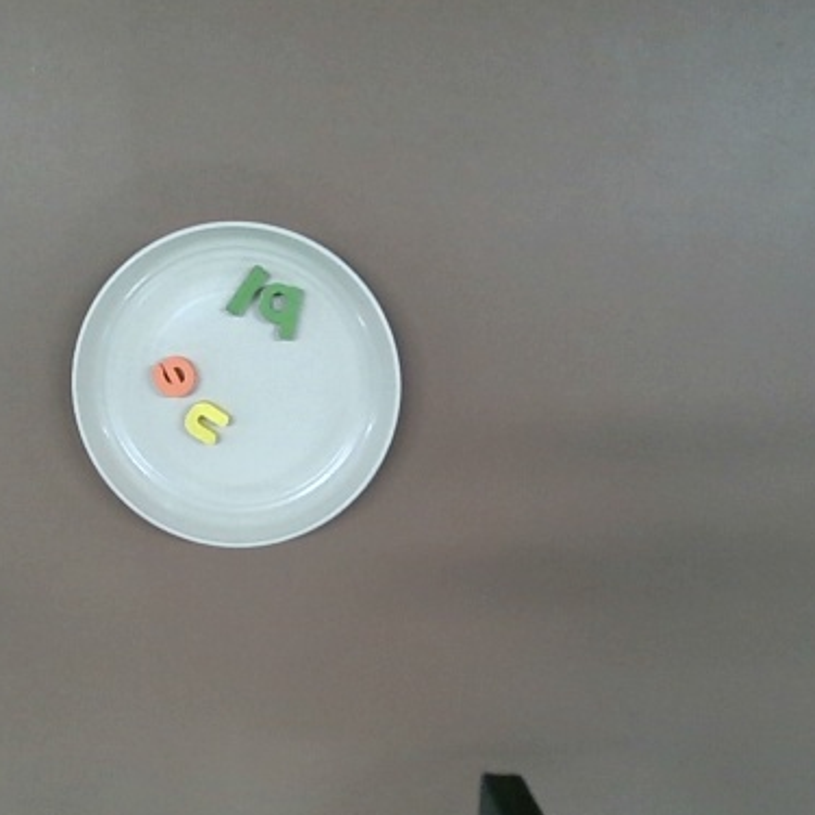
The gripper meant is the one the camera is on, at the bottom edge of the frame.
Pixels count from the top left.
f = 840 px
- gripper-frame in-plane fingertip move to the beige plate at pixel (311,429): right 2.5 cm / up 5.2 cm
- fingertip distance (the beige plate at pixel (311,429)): 38.7 cm
